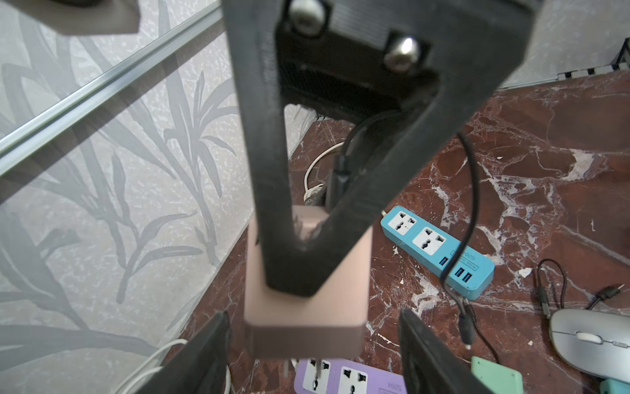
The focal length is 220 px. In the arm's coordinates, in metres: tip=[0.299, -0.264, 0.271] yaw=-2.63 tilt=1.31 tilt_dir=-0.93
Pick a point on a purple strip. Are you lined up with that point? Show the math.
Purple strip: pixel (351, 378)
Where the gripper would land if lowered straight down: (313, 321)
Gap right in the image ≈ -0.063 m (measured in the arm's xy plane; from this camera angle, the point appears right of the landing spot)
Gap up in the image ≈ 0.018 m (measured in the arm's xy plane; from this camera angle, the point appears below the landing spot)
Image right, in the arm's axes = (cos(yaw), sin(yaw)) = (cos(-2.63), sin(-2.63)) = (-0.872, -0.490)
Image up, in the arm's axes = (-sin(yaw), cos(yaw)) = (0.490, -0.872)
Move = gap right × image right + gap up × image up = -0.063 × (-0.872, -0.490) + 0.018 × (0.490, -0.872) = (0.064, 0.015) m
Target = tip + move = (0.299, -0.264) + (0.064, 0.015) = (0.363, -0.249) m
Length of the move = √(0.064² + 0.015²) = 0.066 m
Lined up (within 0.02 m)? 0.066 ≥ 0.02, so no
